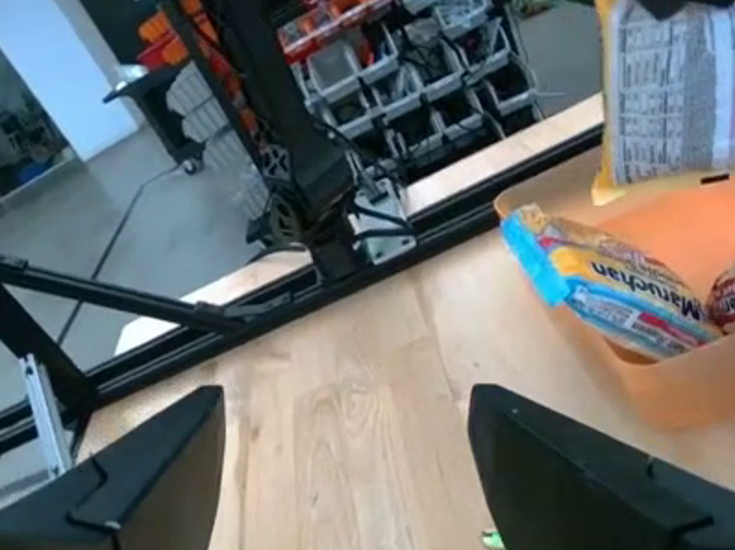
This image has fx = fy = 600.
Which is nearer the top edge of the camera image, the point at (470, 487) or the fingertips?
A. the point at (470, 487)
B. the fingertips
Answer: B
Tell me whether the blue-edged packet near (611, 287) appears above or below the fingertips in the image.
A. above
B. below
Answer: A
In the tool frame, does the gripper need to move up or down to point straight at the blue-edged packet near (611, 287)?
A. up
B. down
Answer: B
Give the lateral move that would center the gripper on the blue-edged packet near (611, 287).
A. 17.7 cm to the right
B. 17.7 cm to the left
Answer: A
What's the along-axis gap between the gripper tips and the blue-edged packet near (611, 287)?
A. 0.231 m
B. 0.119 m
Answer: A
